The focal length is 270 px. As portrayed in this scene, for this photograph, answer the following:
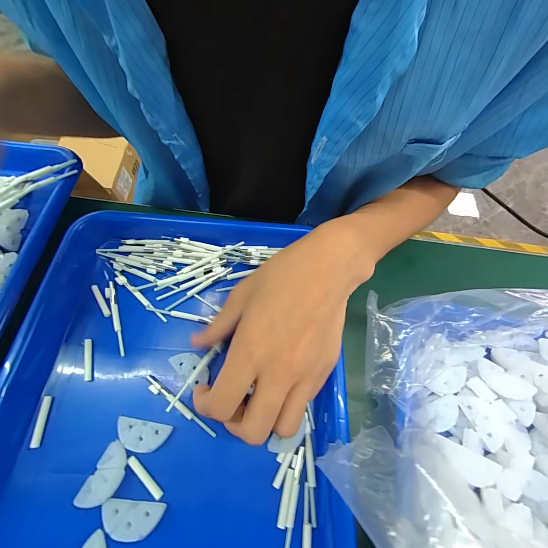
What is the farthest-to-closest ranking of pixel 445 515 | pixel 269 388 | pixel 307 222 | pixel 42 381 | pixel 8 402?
pixel 307 222, pixel 42 381, pixel 8 402, pixel 269 388, pixel 445 515

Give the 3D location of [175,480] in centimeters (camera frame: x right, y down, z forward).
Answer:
(-7.0, 14.7, 19.6)

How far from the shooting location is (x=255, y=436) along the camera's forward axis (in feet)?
0.562

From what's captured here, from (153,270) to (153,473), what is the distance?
0.532 ft

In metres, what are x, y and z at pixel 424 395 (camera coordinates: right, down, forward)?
(0.120, 0.097, 0.220)

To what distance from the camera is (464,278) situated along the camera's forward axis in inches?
21.09

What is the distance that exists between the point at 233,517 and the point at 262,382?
10.3 centimetres

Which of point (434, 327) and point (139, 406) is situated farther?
point (139, 406)

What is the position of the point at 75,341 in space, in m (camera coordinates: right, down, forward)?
(-0.168, 0.057, 0.232)

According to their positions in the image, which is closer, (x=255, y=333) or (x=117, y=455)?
(x=255, y=333)

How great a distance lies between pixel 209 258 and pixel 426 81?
20.6 cm

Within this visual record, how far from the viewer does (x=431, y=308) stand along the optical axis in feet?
0.757

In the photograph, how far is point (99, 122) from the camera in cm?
27.8

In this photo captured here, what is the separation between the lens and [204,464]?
0.203 meters

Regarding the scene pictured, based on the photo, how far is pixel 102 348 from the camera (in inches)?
9.10

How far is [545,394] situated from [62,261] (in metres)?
0.412

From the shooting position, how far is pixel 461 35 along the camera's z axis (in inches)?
5.51

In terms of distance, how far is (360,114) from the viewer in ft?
0.510

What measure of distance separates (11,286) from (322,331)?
0.805 feet

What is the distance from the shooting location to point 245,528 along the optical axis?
0.186 meters

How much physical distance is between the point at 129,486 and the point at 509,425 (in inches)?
10.95

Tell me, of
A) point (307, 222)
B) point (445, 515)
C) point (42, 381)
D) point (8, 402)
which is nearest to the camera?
point (445, 515)

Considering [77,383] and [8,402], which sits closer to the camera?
[8,402]
